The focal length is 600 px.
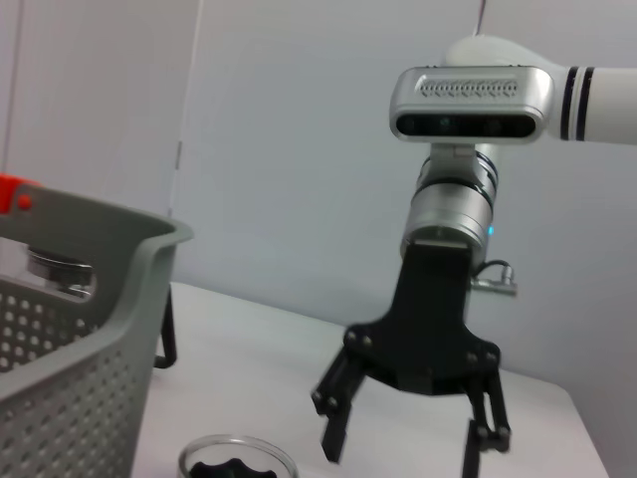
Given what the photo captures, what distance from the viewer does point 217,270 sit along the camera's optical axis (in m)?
0.879

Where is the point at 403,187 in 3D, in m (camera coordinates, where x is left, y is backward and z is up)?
(-0.122, -0.807, 0.074)

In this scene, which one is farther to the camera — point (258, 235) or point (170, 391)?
point (258, 235)

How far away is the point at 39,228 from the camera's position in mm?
367

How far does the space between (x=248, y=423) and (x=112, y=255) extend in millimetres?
224

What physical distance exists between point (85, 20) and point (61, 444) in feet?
1.622

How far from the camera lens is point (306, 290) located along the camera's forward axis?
85.1cm

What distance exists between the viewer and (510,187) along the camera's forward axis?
0.780 m

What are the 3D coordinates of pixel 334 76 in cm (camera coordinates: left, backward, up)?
(-3.0, -81.0, 22.2)

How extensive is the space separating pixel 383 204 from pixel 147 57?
35.1cm

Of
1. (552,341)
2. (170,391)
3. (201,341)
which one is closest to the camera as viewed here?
(170,391)

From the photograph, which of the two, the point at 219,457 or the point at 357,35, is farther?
the point at 357,35

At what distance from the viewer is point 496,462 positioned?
0.543m

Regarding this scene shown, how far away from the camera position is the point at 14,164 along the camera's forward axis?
1.846ft

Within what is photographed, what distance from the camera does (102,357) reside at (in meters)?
0.262

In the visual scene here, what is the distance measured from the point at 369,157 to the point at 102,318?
51.7 centimetres

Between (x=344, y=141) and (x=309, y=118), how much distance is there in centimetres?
5.9

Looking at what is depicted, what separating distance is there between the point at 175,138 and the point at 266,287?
0.246 m

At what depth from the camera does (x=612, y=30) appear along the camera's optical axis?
29.04 inches

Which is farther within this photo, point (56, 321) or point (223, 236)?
point (223, 236)

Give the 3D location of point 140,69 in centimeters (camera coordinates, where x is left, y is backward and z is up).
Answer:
(20.6, -73.5, 20.9)

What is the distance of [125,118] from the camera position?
73.0 cm

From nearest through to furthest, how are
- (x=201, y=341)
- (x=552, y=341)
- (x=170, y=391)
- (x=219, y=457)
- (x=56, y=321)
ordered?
(x=56, y=321) → (x=219, y=457) → (x=170, y=391) → (x=201, y=341) → (x=552, y=341)
